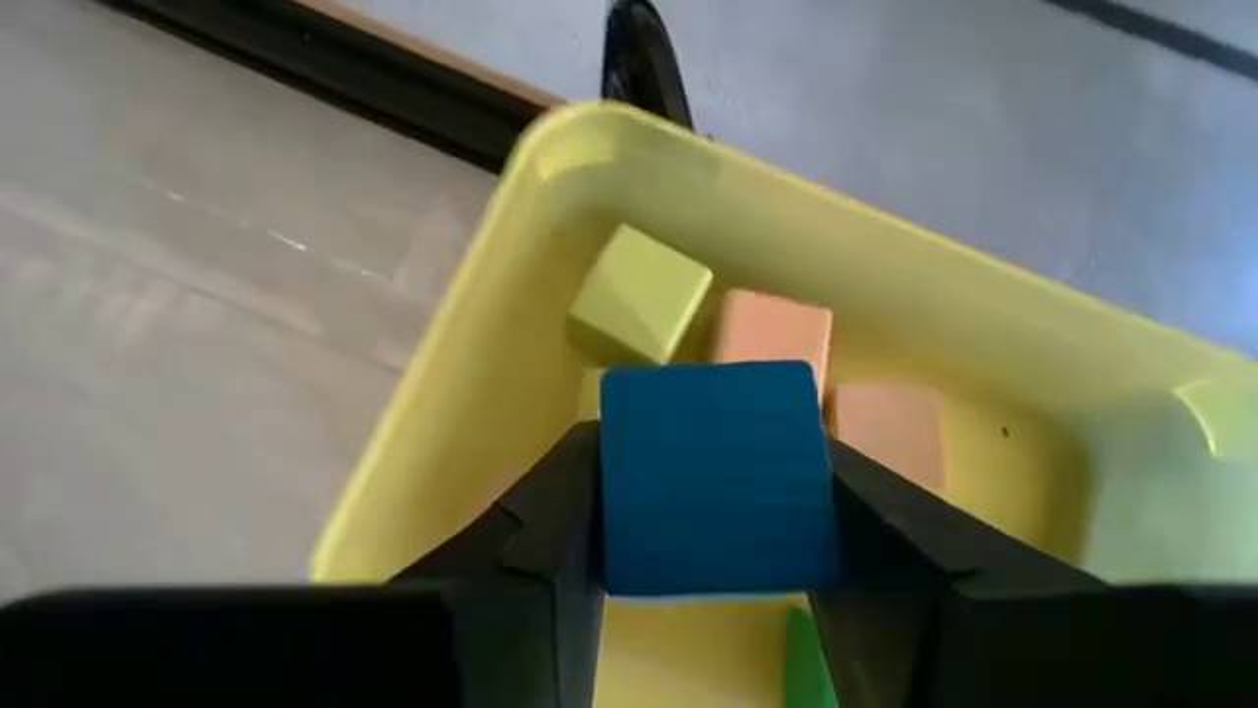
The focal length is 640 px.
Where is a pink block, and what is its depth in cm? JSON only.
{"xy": [775, 327], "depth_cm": 16.6}
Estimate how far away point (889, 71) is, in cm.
124.8
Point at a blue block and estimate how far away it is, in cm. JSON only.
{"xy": [718, 498], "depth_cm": 8.0}
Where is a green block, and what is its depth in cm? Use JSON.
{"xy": [643, 288], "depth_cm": 16.8}
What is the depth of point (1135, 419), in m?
0.167
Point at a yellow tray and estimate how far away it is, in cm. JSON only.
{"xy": [1103, 410], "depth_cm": 17.3}
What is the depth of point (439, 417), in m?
0.146
